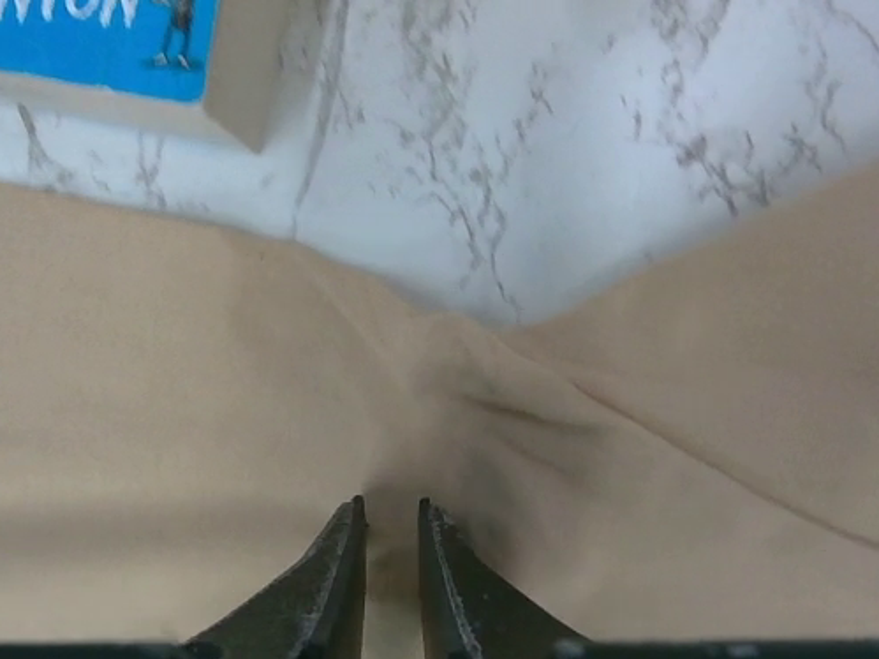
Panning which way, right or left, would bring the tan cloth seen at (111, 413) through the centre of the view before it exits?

left

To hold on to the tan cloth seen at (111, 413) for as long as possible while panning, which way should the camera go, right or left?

left

